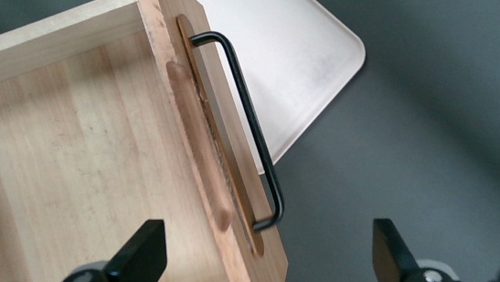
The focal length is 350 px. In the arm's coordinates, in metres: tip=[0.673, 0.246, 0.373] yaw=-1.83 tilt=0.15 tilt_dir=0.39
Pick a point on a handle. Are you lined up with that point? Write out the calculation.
Handle: at (201, 39)
Going straight down, the gripper lands at: (306, 137)
Gap right in the image ≈ -0.070 m
Gap up in the image ≈ 0.105 m
Image right, in the arm's axes = (cos(yaw), sin(yaw)) = (cos(-1.83), sin(-1.83)) = (-0.256, -0.967)
Image up, in the arm's axes = (-sin(yaw), cos(yaw)) = (0.967, -0.256)
Move = gap right × image right + gap up × image up = -0.070 × (-0.256, -0.967) + 0.105 × (0.967, -0.256) = (0.119, 0.041) m
Goal = tip + move = (0.673, 0.246) + (0.119, 0.041) = (0.792, 0.287) m
Distance to move = √(0.119² + 0.041²) = 0.126 m
Lined up (within 0.02 m)? 0.126 ≥ 0.02, so no
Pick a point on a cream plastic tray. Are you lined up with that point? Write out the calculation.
Cream plastic tray: at (298, 54)
Going straight down, the gripper lands at: (306, 137)
Gap right in the image ≈ -0.010 m
Gap up in the image ≈ 0.126 m
Image right, in the arm's axes = (cos(yaw), sin(yaw)) = (cos(-1.83), sin(-1.83)) = (-0.256, -0.967)
Image up, in the arm's axes = (-sin(yaw), cos(yaw)) = (0.967, -0.256)
Move = gap right × image right + gap up × image up = -0.010 × (-0.256, -0.967) + 0.126 × (0.967, -0.256) = (0.124, -0.023) m
Goal = tip + move = (0.673, 0.246) + (0.124, -0.023) = (0.797, 0.223) m
Distance to move = √(0.124² + (-0.023)²) = 0.126 m
Lined up (within 0.02 m)? 0.126 ≥ 0.02, so no
